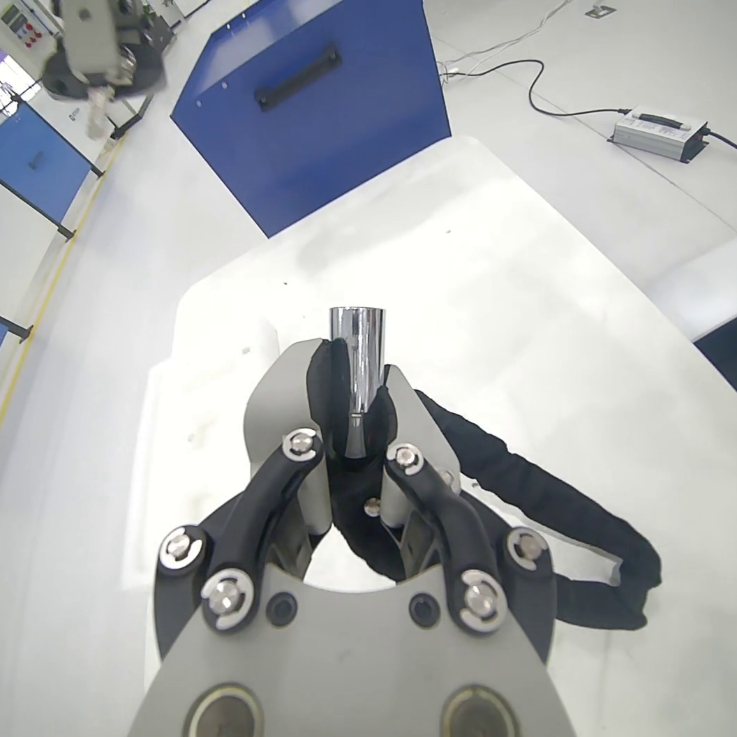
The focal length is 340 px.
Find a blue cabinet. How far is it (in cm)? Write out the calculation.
Pixel: (320, 105)
Endpoints: (201, 154), (427, 27)
Span in the image = sqrt((427 - 201)**2 + (154 - 27)**2) = 259 px
True span ~ 40.4 cm
Distance from the camera = focal length * true span / span in the image = 340 * 40.4 / 259 = 53.0 cm
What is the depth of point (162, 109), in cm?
453.0
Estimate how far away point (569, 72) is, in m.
1.44
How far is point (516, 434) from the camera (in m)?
0.29
